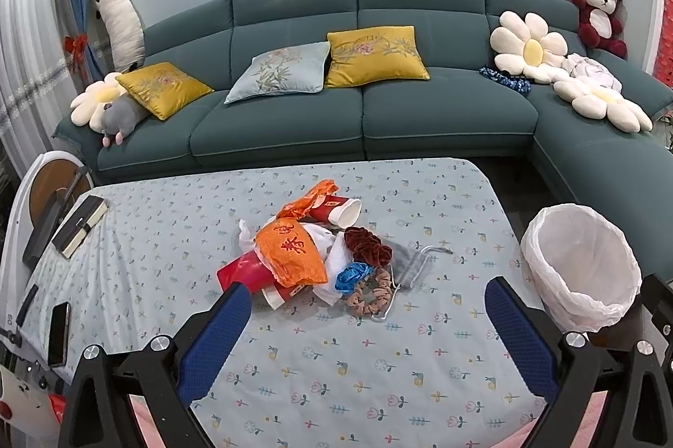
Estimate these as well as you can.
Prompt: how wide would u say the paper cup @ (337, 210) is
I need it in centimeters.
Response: Probably around 6.9 cm.

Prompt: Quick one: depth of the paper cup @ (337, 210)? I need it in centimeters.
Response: Around 47.9 cm.

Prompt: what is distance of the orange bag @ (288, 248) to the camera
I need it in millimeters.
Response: It's roughly 388 mm from the lens.

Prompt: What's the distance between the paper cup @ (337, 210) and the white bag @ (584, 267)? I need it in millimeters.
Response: They're about 554 mm apart.

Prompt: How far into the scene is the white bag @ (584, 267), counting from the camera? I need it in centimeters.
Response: 49.6 cm.

